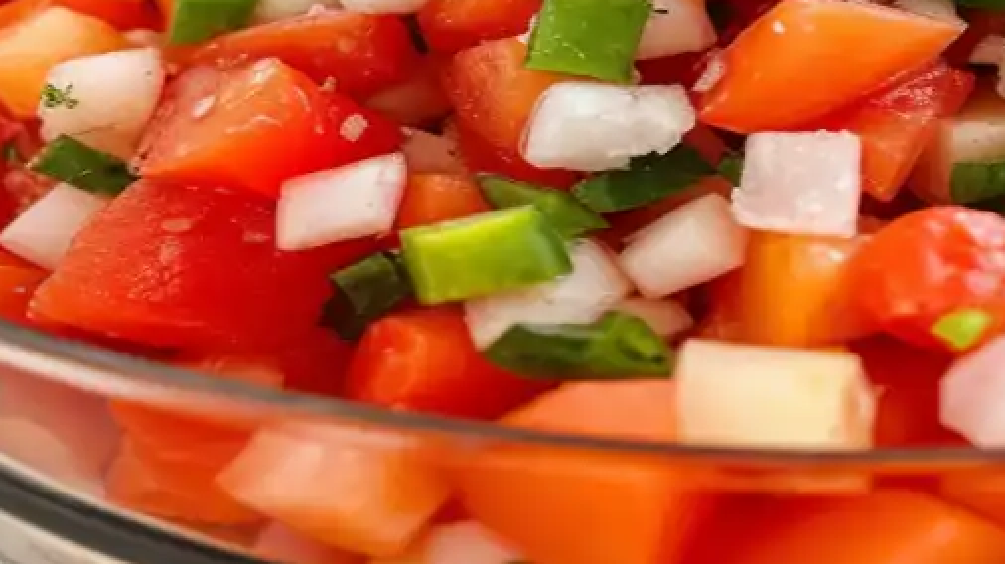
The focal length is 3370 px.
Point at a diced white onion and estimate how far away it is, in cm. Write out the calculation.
Pixel: (773, 398)
Opposite edges: (676, 386), (874, 410)
Size in pixels = sqrt((874 - 676)^2 + (410 - 386)^2) = 199 px
True size ≈ 1.5 cm
Distance = focal length * true size / size in pixels = 3370 * 1.5 / 199 = 25.4 cm
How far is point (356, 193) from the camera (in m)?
0.281
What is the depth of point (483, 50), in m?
0.294
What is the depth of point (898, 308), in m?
0.261
